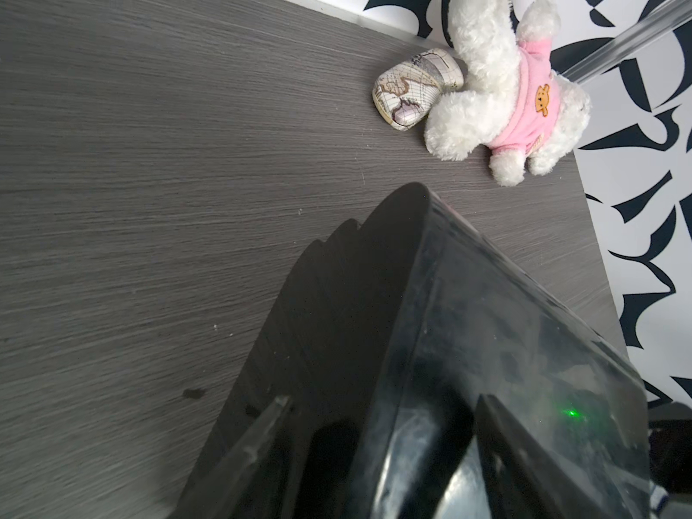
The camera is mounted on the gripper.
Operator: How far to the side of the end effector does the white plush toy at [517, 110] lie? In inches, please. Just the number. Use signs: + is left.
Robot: -7.3
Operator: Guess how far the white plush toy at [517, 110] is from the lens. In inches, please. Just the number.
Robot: 15.3
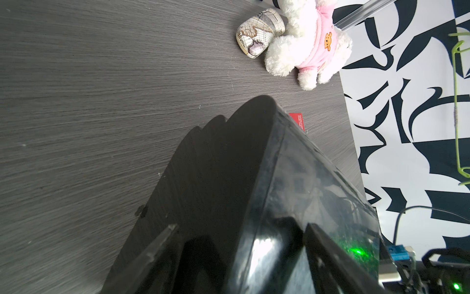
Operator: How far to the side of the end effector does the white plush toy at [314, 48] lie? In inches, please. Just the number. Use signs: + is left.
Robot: -7.0
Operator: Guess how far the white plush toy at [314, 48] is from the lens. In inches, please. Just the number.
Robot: 15.4
